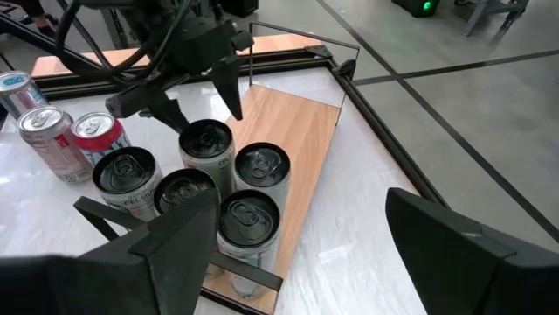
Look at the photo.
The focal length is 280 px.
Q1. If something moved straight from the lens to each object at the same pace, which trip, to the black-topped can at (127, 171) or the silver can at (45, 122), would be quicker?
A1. The black-topped can

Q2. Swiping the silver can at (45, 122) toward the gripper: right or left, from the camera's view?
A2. Right

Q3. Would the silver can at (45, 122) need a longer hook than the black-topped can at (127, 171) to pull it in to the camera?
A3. Yes

